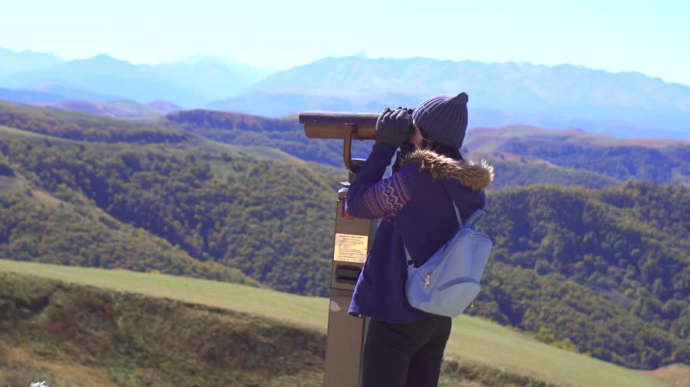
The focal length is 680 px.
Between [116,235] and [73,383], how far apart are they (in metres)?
48.2

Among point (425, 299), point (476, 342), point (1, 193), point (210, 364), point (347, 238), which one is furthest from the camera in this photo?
point (1, 193)

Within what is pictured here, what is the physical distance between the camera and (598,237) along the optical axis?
78.7m

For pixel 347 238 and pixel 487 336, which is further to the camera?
pixel 487 336

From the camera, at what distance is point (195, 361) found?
11.2 metres

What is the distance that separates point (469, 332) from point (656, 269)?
2567 inches

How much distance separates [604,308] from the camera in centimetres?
6299

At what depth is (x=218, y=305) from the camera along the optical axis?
12785mm

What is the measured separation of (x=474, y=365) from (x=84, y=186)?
63202 millimetres

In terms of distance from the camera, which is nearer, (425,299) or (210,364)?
(425,299)

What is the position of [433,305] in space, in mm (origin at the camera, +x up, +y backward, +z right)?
(-418, -2569, 328)

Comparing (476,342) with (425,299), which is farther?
(476,342)

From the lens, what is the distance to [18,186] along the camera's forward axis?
58.4 meters

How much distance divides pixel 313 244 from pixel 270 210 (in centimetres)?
878

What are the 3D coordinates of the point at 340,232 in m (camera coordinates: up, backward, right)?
(-0.21, -3.63, -0.02)

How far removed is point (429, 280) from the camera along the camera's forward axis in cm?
258

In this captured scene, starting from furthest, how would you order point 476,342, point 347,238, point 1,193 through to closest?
point 1,193, point 476,342, point 347,238

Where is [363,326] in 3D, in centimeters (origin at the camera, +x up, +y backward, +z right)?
(-70, -359, 9)

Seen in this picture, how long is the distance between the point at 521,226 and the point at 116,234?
46152 millimetres

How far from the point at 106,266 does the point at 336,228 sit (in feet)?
160

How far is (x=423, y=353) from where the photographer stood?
279 cm

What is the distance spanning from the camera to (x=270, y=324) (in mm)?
12541

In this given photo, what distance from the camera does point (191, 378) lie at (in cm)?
1084
